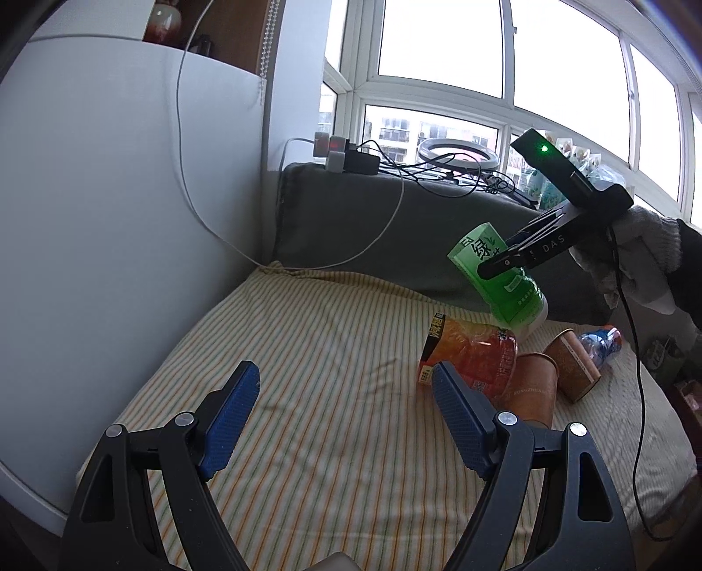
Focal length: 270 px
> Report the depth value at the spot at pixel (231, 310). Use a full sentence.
The spot at pixel (231, 310) appears at a camera distance of 36.7 centimetres.
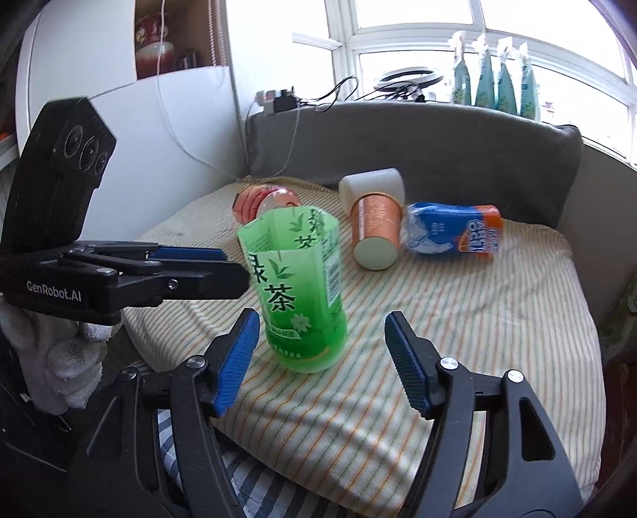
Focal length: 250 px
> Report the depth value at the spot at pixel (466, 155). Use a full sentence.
The spot at pixel (466, 155) appears at a camera distance of 36.7 centimetres.
